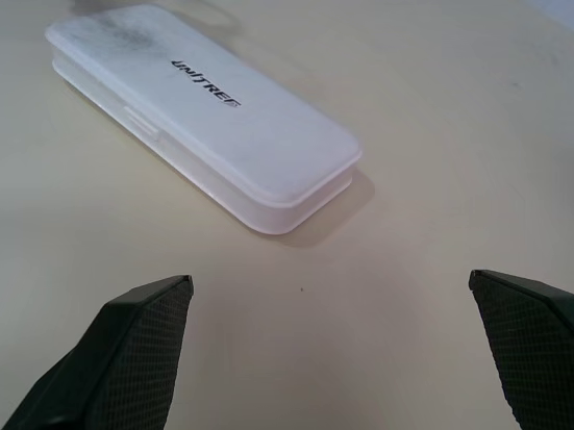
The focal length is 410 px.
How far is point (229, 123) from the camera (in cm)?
20.5
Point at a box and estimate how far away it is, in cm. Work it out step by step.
Location: (207, 108)
Endpoints: (65, 19), (330, 200)
Size in the image = sqrt((330 - 65)^2 + (200 - 19)^2) = 321 px
Physical size ≈ 17.6 cm
Distance from the camera = focal length * physical size / size in the image = 410 * 17.6 / 321 = 22.5 cm
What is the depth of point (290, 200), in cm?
18.4
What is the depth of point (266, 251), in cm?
19.7
